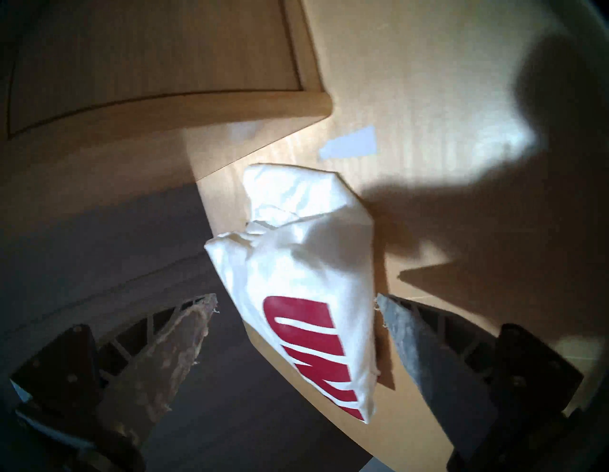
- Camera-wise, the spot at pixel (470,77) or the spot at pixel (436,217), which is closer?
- the spot at pixel (470,77)
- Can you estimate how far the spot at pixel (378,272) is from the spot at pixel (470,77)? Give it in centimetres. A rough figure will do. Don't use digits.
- eleven centimetres
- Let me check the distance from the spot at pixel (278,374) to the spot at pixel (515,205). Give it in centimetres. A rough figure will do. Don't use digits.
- one hundred forty-one centimetres
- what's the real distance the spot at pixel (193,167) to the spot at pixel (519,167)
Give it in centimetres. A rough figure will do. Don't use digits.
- twenty-three centimetres
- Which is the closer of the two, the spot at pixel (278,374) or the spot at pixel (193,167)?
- the spot at pixel (193,167)
